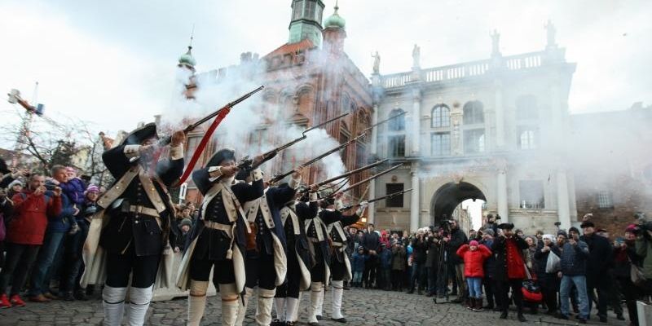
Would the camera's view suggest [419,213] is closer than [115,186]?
No

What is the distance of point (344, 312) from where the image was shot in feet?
25.5

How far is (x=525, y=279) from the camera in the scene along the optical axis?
27.6 ft

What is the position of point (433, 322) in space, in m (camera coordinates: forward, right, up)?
(7.18, 2.15, -3.17)

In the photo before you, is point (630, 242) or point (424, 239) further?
point (424, 239)

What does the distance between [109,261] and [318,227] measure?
3.57 meters

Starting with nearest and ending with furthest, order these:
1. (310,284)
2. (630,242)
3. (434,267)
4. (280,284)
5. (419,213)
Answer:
(280,284)
(310,284)
(630,242)
(434,267)
(419,213)

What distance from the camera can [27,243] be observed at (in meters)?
6.21

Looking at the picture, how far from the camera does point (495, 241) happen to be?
8961 millimetres

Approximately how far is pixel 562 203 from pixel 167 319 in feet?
72.6

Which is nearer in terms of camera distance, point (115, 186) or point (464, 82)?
point (115, 186)

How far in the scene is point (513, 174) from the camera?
74.0 feet

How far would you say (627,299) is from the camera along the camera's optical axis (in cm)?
826

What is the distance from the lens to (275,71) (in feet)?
81.8

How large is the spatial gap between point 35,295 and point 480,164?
906 inches

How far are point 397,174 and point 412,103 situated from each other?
17.6 feet

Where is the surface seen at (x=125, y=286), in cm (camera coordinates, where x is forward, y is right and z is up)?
(362, -202, -124)

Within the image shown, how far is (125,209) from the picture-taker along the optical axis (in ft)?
12.3

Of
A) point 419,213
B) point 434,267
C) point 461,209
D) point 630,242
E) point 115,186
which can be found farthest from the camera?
point 461,209

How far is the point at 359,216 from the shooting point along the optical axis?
766cm

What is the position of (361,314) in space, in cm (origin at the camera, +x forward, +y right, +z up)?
(753, 74, -317)

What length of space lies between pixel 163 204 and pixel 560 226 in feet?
73.5

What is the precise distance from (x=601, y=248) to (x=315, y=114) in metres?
16.7
